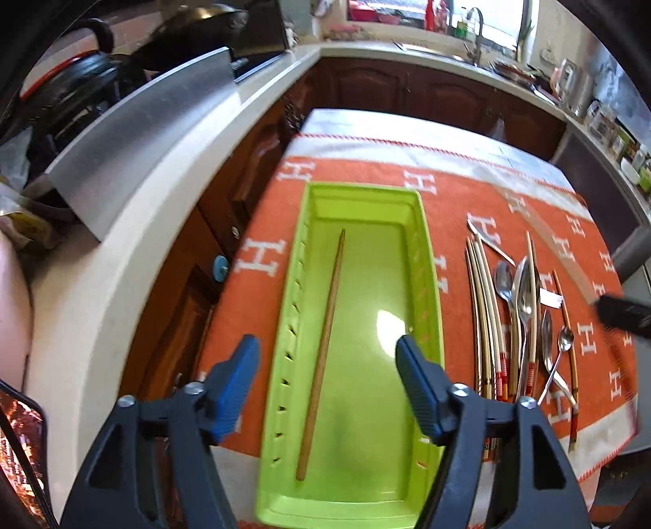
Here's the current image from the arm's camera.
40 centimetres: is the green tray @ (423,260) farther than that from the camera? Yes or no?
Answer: no
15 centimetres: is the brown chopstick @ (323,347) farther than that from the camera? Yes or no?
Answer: yes
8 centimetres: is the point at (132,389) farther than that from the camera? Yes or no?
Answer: yes
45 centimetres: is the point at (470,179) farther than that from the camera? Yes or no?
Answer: no
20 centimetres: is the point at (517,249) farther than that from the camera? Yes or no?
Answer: yes
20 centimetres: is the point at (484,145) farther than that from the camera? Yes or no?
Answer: yes
